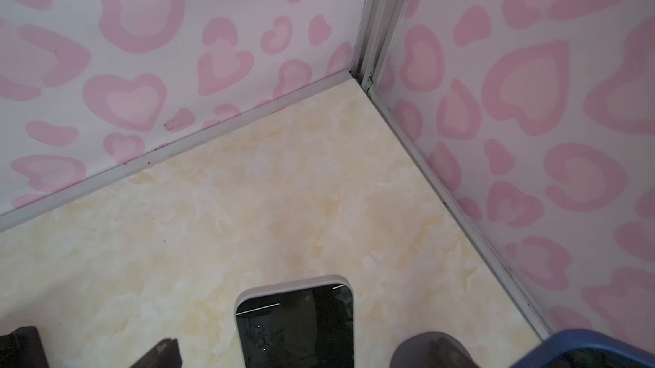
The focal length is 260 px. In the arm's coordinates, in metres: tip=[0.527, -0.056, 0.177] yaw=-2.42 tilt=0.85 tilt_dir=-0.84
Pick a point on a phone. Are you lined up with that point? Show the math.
Phone: pixel (294, 324)
Where the gripper would land if lowered vertically: (299, 340)
Offset right in the image ~ -0.003 m
Offset up in the image ~ 0.008 m
Image right, in the arm's axes = (cos(yaw), sin(yaw)) = (cos(-2.42), sin(-2.42)) = (-0.751, -0.661)
Image up, in the arm's axes = (-sin(yaw), cos(yaw)) = (0.661, -0.751)
Move = offset right * image right + offset up * image up = -0.003 * (-0.751, -0.661) + 0.008 * (0.661, -0.751) = (0.008, -0.004) m
Target = tip + move = (0.527, -0.056) + (0.008, -0.004) = (0.535, -0.060) m
Length of the move = sqrt(0.008**2 + (-0.004)**2) = 0.009 m
Lined up (within 0.02 m)? 0.009 < 0.02, so yes
